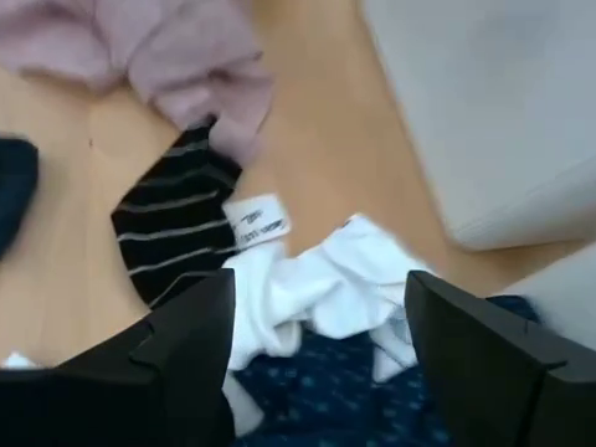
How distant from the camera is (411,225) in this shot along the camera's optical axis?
34.6cm

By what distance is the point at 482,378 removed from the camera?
0.074 m

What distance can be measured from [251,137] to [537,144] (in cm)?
20.5

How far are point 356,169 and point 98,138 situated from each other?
0.683ft

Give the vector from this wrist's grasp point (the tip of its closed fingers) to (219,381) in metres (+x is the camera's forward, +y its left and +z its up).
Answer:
(-0.020, 0.026, -0.017)

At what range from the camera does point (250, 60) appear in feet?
1.103

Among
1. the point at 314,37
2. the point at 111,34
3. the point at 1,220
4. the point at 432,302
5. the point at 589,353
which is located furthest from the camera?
the point at 314,37

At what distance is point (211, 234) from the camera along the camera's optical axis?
28.0 cm

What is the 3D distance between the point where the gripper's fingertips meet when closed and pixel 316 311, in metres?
0.143

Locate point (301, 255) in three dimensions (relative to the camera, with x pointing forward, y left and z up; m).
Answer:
(0.280, -0.002, -0.022)

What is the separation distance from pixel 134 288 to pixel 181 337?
209 millimetres

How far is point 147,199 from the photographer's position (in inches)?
10.73

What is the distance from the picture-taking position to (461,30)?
311 mm

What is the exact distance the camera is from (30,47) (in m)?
0.301

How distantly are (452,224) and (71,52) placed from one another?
1.105 feet

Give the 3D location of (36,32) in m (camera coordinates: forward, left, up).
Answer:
(0.306, 0.204, 0.149)

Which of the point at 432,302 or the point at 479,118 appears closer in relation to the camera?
the point at 432,302

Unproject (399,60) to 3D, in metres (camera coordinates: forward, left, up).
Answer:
(0.390, -0.098, 0.158)

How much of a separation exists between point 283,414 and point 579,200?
9.21 inches

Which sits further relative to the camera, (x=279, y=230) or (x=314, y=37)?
(x=314, y=37)

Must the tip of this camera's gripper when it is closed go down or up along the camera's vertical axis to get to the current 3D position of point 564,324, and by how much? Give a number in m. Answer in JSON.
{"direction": "down", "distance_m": 0.051}

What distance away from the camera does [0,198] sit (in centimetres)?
23.3

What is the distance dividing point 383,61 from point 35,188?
0.338 meters

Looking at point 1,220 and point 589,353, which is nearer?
point 589,353

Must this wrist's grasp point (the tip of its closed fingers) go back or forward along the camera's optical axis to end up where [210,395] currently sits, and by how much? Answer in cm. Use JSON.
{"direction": "back", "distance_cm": 2.8}

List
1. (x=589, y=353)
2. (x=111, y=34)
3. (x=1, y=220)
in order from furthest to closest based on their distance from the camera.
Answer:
(x=111, y=34)
(x=1, y=220)
(x=589, y=353)

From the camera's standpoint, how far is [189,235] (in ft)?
0.898
